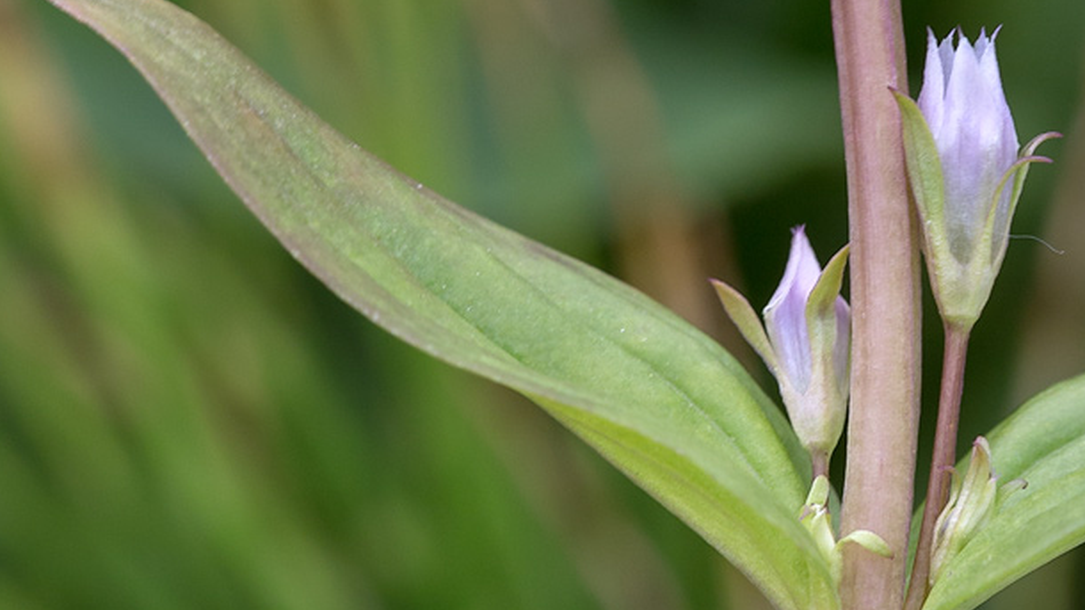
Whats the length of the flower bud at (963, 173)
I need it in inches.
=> about 0.4 in
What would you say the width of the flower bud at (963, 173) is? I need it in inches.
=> about 0.2 in
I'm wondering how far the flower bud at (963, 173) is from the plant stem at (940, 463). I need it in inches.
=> about 0.5 in
